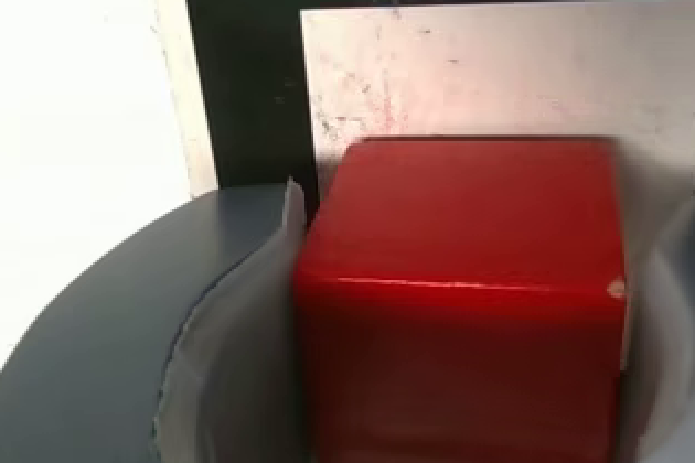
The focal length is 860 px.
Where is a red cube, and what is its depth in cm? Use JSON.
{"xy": [462, 265], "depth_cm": 10.7}
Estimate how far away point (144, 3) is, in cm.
13.7
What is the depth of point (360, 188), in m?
0.13
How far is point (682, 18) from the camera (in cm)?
12.2
